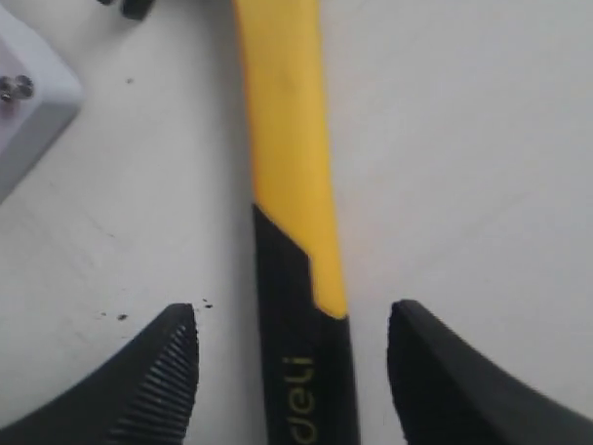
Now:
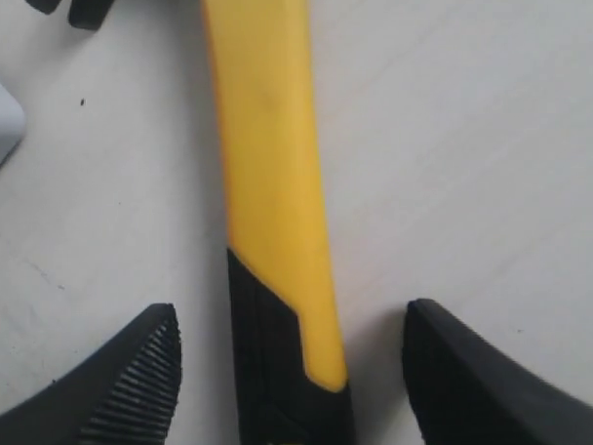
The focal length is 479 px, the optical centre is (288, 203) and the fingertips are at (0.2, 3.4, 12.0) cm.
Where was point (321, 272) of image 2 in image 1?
[328, 226]
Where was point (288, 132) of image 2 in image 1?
[302, 109]
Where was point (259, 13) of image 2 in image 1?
[281, 13]
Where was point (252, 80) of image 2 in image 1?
[273, 66]
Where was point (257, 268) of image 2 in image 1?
[277, 219]
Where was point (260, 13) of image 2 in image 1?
[281, 13]
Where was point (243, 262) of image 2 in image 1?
[265, 213]
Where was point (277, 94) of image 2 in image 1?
[294, 78]
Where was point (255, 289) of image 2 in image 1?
[276, 236]
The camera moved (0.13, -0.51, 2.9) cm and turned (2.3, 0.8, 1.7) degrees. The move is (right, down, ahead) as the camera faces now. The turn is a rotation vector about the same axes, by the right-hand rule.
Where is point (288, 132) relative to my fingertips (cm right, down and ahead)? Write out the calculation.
In image 1: (302, 109)
Lens distortion: small
With the camera's turn undone = (302, 109) rotated by (-2.3, -0.8, -1.7) degrees = (293, 129)
Parallax in x = 293 - 288 = 5 px, too small to triangulate
Estimated depth ≈ 11.0 cm
Right of the camera = (x - centre x) · depth / focal length = (288 - 288) · 11.0 / 479 = 0.0 cm
Down from the camera = (y - centre y) · depth / focal length = (132 - 203) · 11.0 / 479 = -1.6 cm
Offset = (right, down, depth) - fingertips = (0.0, -1.6, 11.0) - (0.2, 3.4, 12.0) = (-0.2, -5.0, -1.0) cm
Would closing now pinch that exact spot? no
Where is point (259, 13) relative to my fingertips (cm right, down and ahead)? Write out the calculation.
In image 1: (281, 13)
Lens distortion: small
With the camera's turn undone = (281, 13) rotated by (-2.3, -0.8, -1.7) degrees = (269, 35)
Parallax in y = 35 - 13 = 22 px
Pixels from centre = 35 - 203 = -168 px
Depth = (focal length · move down - pixels from centre · move ahead) / parallax = (479 · (-0.51) - (-168) · 2.9) / 22 = (-244.29 - (-487.2)) / 22 = 242.91 / 22 = 11.0 cm
Right of the camera = (x - centre x) · depth / focal length = (259 - 288) · 11.0 / 479 = -0.7 cm
Down from the camera = (y - centre y) · depth / focal length = (13 - 203) · 11.0 / 479 = -4.4 cm
Offset = (right, down, depth) - fingertips = (-0.7, -4.4, 11.0) - (0.2, 3.4, 12.0) = (-0.9, -7.8, -1.0) cm
Would closing now pinch that exact spot? no
